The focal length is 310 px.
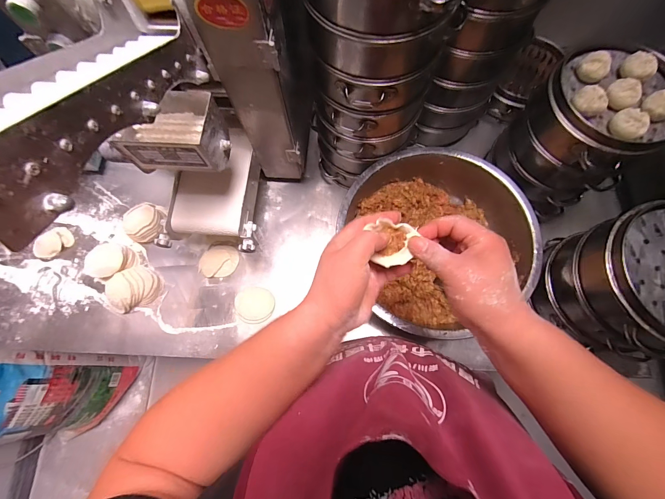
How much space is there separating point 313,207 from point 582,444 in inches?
22.08

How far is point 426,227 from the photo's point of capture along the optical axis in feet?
0.997

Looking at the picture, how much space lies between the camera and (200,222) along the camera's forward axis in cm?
58.2

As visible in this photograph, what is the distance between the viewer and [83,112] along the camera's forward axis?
0.798 feet

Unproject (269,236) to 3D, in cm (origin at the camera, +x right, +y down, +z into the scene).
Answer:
(-13.8, -2.8, 67.1)

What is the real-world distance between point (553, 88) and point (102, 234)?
2.979ft

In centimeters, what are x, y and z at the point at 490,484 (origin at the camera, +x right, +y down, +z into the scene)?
(10.1, 15.0, 19.6)

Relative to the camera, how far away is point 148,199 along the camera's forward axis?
28.02 inches

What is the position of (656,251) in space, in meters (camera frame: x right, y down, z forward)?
(0.420, 0.002, 0.397)

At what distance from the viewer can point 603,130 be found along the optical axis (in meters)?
0.456

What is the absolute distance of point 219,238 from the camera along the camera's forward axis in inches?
27.11

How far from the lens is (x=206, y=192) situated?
588 mm

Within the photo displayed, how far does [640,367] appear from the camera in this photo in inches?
23.09

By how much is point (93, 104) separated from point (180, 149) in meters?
0.177

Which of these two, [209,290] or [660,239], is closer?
[660,239]

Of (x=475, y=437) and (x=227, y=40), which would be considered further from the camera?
(x=227, y=40)

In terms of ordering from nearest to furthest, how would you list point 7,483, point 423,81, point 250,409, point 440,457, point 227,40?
point 440,457 → point 250,409 → point 227,40 → point 423,81 → point 7,483

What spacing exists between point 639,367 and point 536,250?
12.95 inches

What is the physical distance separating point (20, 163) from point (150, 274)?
48.3 cm

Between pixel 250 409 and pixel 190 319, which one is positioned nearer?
pixel 250 409

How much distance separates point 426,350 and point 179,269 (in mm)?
536

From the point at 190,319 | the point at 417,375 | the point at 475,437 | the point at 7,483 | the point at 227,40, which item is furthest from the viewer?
the point at 7,483

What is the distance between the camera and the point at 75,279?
2.154ft
